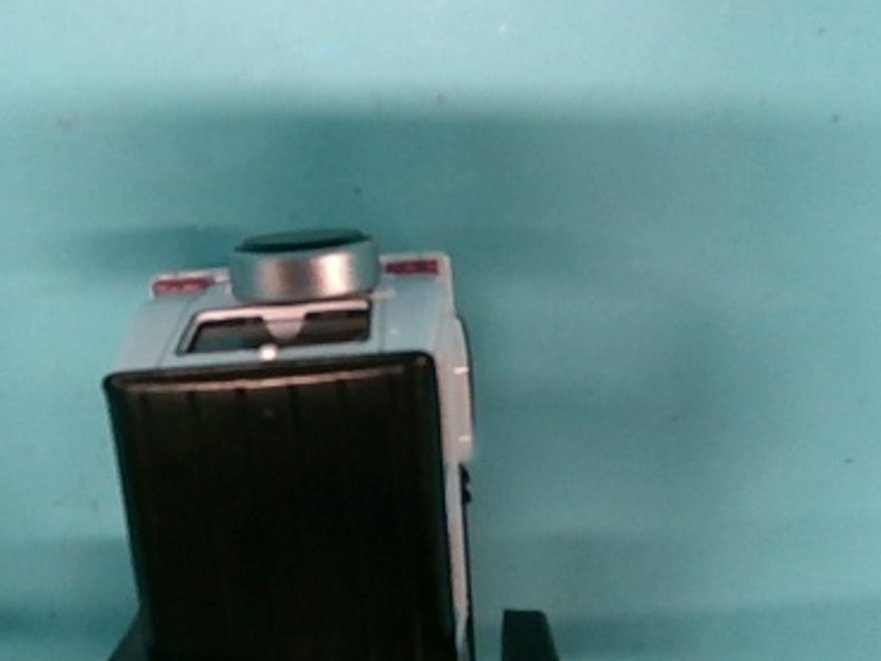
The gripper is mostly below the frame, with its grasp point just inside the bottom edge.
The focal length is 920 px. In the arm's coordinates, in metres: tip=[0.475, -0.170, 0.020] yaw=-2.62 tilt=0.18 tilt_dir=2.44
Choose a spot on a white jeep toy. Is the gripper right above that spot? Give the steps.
White jeep toy: pixel (299, 581)
Where the gripper would land: (350, 657)
Gap right in the image ≈ -0.006 m
Gap up in the image ≈ 0.035 m
Image right, in the arm's axes = (cos(yaw), sin(yaw)) = (cos(-2.62), sin(-2.62)) = (-0.867, -0.498)
Image up, in the arm's axes = (-sin(yaw), cos(yaw)) = (0.498, -0.867)
Move = gap right × image right + gap up × image up = -0.006 × (-0.867, -0.498) + 0.035 × (0.498, -0.867) = (0.023, -0.027) m
New position = tip + move = (0.475, -0.170) + (0.023, -0.027) = (0.498, -0.197) m
Length of the move = √(0.023² + (-0.027)²) = 0.035 m
Lined up (within 0.02 m)? 0.035 ≥ 0.02, so no
